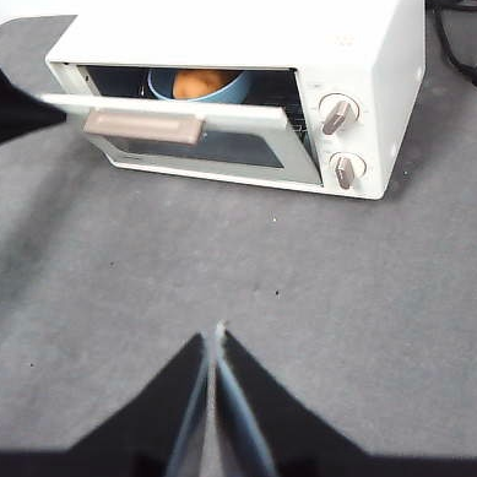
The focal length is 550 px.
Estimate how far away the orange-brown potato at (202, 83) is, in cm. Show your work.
Real span ≈ 5.6 cm
Endpoints: (173, 83), (226, 83)
Span in pixels = 226 - 173 = 53 px
Depth = focal length * real span / span in pixels = 550 * 5.6 / 53 = 58.1 cm
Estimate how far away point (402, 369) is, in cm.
50.3
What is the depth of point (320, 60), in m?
0.468
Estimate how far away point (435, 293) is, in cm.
53.6
